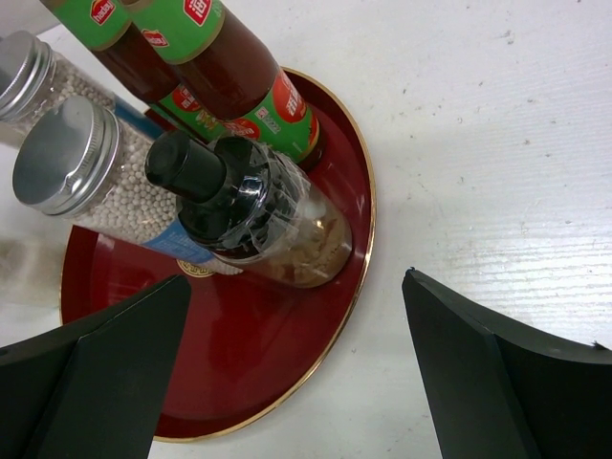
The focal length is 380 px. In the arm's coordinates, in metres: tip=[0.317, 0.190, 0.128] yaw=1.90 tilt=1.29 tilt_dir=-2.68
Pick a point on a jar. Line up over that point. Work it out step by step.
Jar: pixel (258, 220)
Where the gripper would land: (375, 321)
Offset right in the picture ~ -0.018 m
Offset up in the picture ~ 0.030 m
Picture right, in the arm's axes = (cos(yaw), sin(yaw)) = (cos(1.90), sin(1.90)) = (-0.323, 0.946)
Picture up, in the arm's axes = (-sin(yaw), cos(yaw)) = (-0.946, -0.323)
Move = offset right * picture right + offset up * picture up = -0.018 * (-0.323, 0.946) + 0.030 * (-0.946, -0.323) = (-0.023, -0.027) m
New position = tip + move = (0.317, 0.190) + (-0.023, -0.027) = (0.294, 0.163) m
Length of the move = sqrt((-0.023)**2 + (-0.027)**2) = 0.035 m
Lined up before moving (within 0.02 m)? 0.035 >= 0.02, so no
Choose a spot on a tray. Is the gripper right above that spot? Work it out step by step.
Tray: pixel (239, 382)
Where the gripper would land: (375, 321)
Offset right in the picture ~ -0.100 m
Offset up in the picture ~ -0.035 m
Picture right, in the arm's axes = (cos(yaw), sin(yaw)) = (cos(1.90), sin(1.90)) = (-0.323, 0.946)
Picture up, in the arm's axes = (-sin(yaw), cos(yaw)) = (-0.946, -0.323)
Move = offset right * picture right + offset up * picture up = -0.100 * (-0.323, 0.946) + (-0.035) * (-0.946, -0.323) = (0.065, -0.083) m
New position = tip + move = (0.317, 0.190) + (0.065, -0.083) = (0.382, 0.107) m
Length of the move = sqrt(0.065**2 + (-0.083)**2) = 0.105 m
Lined up (within 0.02 m)? 0.105 >= 0.02, so no
